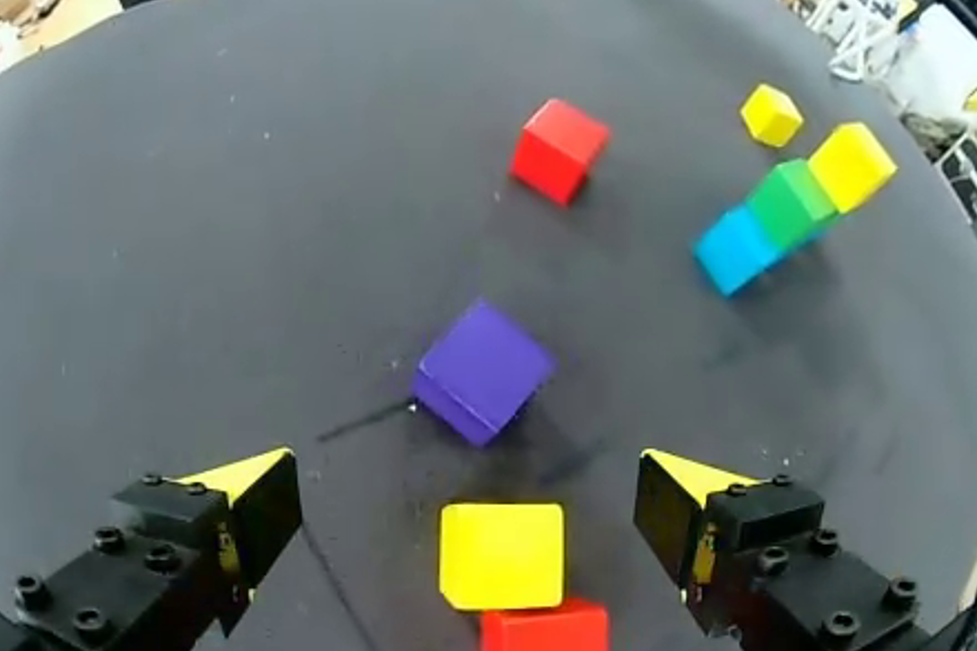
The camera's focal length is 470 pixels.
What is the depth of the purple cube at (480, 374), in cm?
13.2
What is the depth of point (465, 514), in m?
0.113
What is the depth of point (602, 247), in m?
0.199
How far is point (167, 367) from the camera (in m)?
0.137
